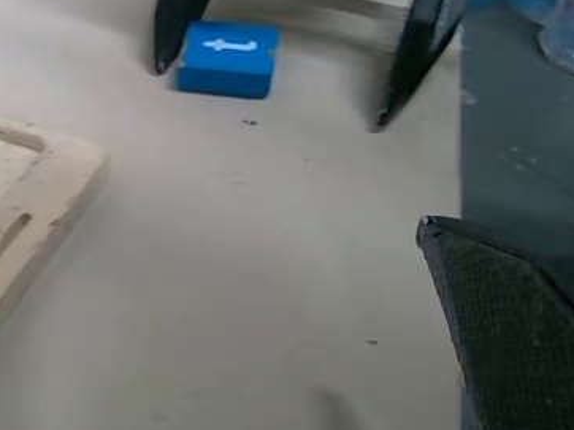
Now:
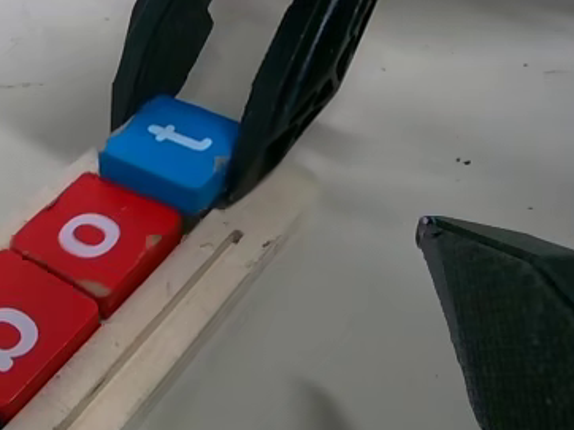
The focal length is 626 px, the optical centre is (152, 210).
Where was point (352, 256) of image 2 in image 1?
[138, 225]
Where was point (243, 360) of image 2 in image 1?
[32, 337]
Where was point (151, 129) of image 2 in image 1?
moved
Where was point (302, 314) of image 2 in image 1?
[89, 286]
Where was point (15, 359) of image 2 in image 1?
out of view
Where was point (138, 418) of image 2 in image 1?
out of view
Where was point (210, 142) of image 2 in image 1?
moved
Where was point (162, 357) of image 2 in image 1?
out of view
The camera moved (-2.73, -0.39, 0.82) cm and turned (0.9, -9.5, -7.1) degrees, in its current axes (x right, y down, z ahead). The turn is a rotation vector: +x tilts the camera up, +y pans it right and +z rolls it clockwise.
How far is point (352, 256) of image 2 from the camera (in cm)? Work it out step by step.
In image 1: (138, 225)
Lens distortion: small
Corrected for the turn = (138, 225) rotated by (-0.9, 9.5, 7.1) degrees = (240, 240)
Shift in x = 240 - 352 = -112 px
Pixels from centre = 240 - 152 = 88 px
Depth = (focal length · move right - pixels from centre · move ahead) / shift = (626 · (-2.73) - 88 · 0.82) / (-112) = (-1708.98 - 72.16) / (-112) = -1781.14 / (-112) = 15.9 cm
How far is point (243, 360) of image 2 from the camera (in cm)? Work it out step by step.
In image 1: (32, 337)
Lens distortion: small
Corrected for the turn = (32, 337) rotated by (-0.9, 9.5, 7.1) degrees = (122, 335)
Shift in x = 122 - 243 = -121 px
Pixels from centre = 122 - 152 = -30 px
Depth = (focal length · move right - pixels from centre · move ahead) / shift = (626 · (-2.73) - (-30) · 0.82) / (-121) = (-1708.98 - (-24.6)) / (-121) = -1684.38 / (-121) = 13.9 cm
